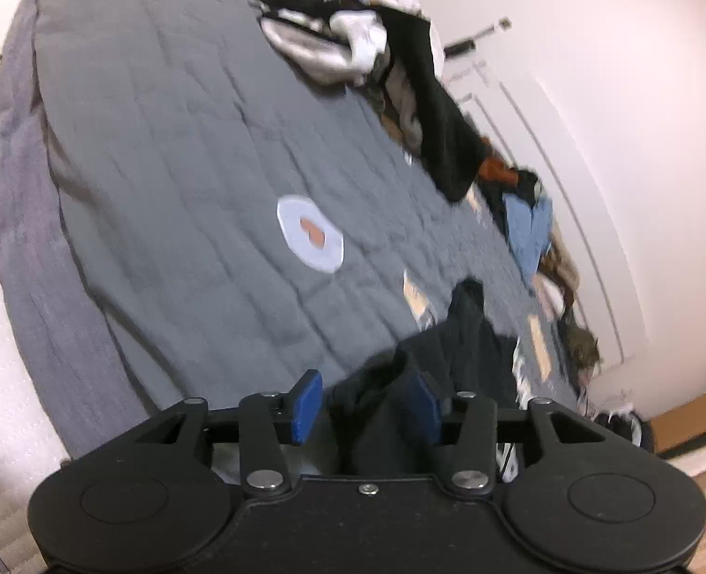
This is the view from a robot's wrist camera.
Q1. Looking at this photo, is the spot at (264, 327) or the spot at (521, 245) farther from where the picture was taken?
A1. The spot at (521, 245).

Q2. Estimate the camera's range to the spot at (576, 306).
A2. 1616 mm.

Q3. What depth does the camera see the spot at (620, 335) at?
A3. 1552 mm.

